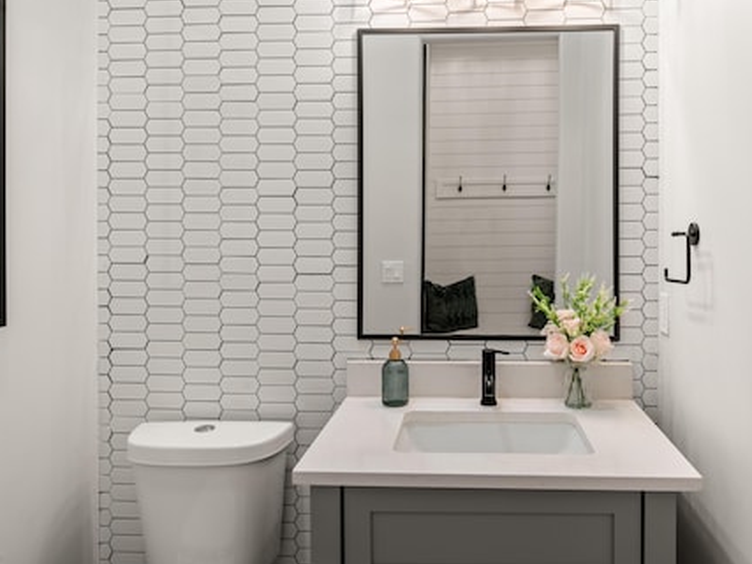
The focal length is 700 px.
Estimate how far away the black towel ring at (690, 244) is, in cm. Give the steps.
Edge pixels: (690, 222), (677, 284)
Physical span ≈ 15.4 cm
Span in the image = √((690 − 677)² + (284 − 222)²) = 63 px
Distance = focal length × physical span / span in the image = 700 × 15.4 / 63 = 171.1 cm
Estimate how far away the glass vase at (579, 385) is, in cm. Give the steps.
Edge pixels: (578, 365), (578, 409)
Physical span ≈ 12.0 cm
Span in the image = 409 − 365 = 44 px
Distance = focal length × physical span / span in the image = 700 × 12.0 / 44 = 190.9 cm
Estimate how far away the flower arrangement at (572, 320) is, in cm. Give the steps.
Edge pixels: (532, 304), (628, 304)
Physical span ≈ 25.8 cm
Span in the image = 628 − 532 = 96 px
Distance = focal length × physical span / span in the image = 700 × 25.8 / 96 = 188.1 cm
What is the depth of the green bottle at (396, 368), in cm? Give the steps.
Edge pixels: (395, 336), (395, 407)
Physical span ≈ 19.7 cm
Span in the image = 407 − 336 = 71 px
Distance = focal length × physical span / span in the image = 700 × 19.7 / 71 = 194.2 cm
